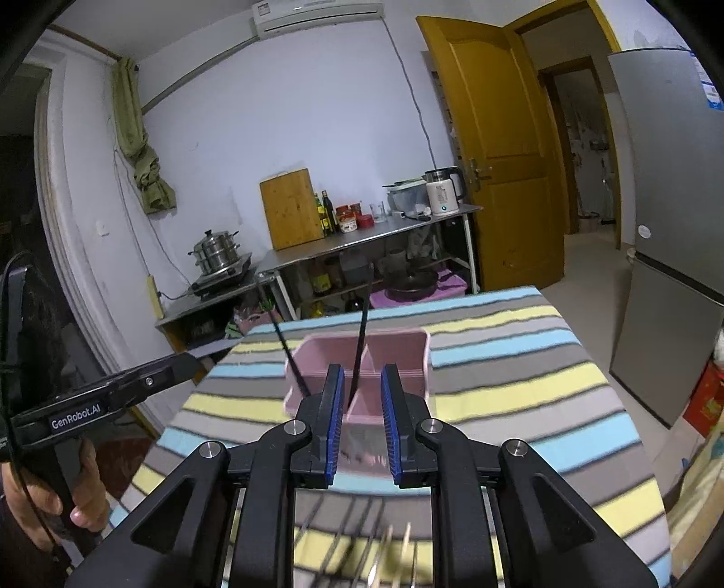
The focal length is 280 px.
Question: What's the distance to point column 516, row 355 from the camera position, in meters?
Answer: 0.370 m from the camera.

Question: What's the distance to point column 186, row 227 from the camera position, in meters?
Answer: 1.483 m from the camera.

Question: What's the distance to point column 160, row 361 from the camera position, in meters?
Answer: 0.143 m from the camera.

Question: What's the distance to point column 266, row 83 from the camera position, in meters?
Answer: 1.251 m from the camera.

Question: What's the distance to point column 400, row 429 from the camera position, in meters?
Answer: 0.077 m from the camera.

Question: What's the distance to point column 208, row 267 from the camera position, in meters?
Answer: 1.315 m from the camera.

